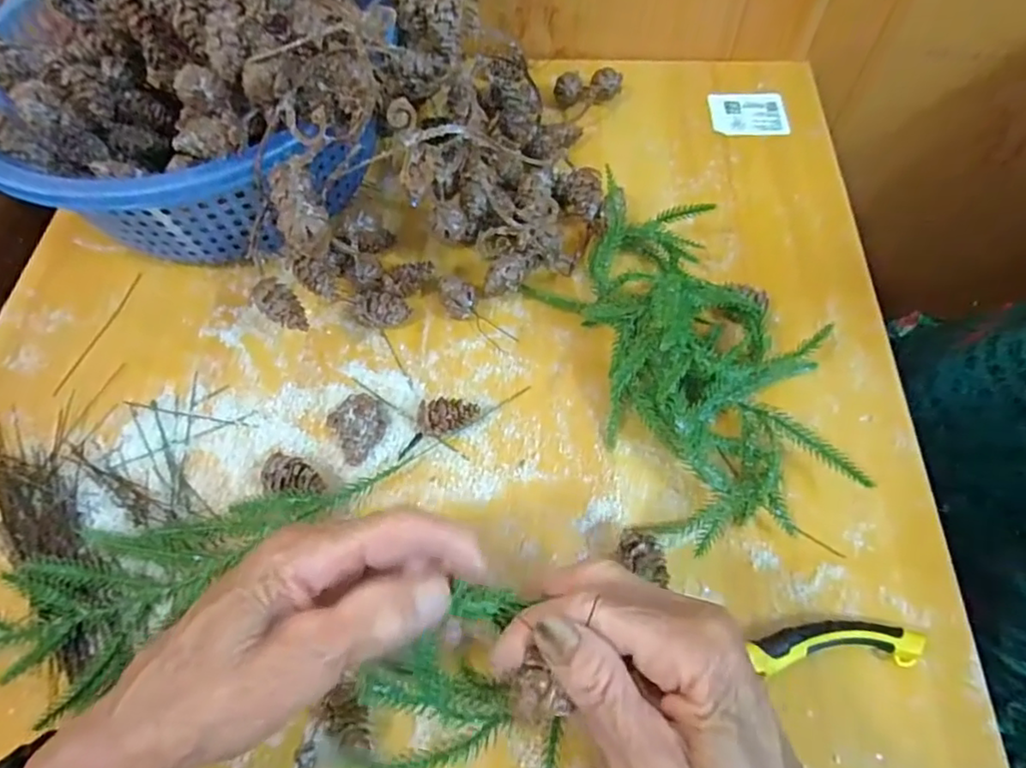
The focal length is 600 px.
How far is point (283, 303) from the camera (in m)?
0.340
